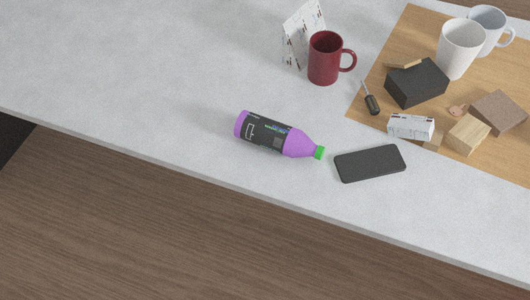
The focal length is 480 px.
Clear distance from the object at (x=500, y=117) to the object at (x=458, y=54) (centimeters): 7.6
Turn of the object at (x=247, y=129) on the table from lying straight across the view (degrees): 25
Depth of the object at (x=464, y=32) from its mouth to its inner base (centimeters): 11.0
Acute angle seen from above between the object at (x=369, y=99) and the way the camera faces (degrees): 10
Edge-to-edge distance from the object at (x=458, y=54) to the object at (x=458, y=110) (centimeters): 7.2
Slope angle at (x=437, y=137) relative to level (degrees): 0
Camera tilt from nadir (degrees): 34
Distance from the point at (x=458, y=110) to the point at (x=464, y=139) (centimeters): 11.1
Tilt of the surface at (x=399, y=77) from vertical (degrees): 90
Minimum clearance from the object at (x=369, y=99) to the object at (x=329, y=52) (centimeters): 3.3
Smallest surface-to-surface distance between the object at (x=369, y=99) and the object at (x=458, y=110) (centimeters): 15.6
